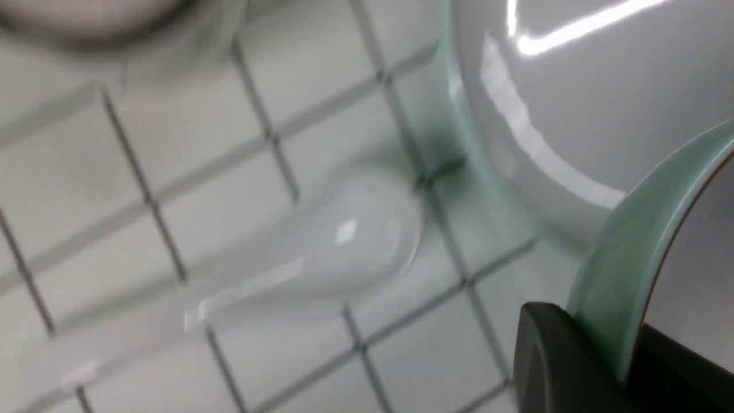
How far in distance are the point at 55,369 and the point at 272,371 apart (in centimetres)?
6.9

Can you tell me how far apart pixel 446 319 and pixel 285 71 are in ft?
0.343

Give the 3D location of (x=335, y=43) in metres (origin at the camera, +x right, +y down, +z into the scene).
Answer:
(-0.011, -0.058, 0.178)

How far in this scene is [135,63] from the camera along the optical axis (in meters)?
0.169

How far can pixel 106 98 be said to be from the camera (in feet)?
0.552

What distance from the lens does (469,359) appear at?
0.623 ft

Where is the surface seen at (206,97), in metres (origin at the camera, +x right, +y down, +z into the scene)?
(-0.054, -0.039, 0.173)

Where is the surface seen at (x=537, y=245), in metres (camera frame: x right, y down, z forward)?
(0.063, 0.012, 0.193)

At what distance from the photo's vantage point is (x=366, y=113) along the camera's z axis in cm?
18.1

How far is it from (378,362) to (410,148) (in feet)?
0.254

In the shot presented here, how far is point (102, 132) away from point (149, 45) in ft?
0.106

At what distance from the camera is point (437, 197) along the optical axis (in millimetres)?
187

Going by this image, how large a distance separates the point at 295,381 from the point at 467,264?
7.4 centimetres

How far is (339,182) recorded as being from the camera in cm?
18.1

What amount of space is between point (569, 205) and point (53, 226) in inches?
7.00

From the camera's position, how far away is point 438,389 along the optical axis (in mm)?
188

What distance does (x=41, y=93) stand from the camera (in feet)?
0.542

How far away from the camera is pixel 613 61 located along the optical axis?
18.9 centimetres
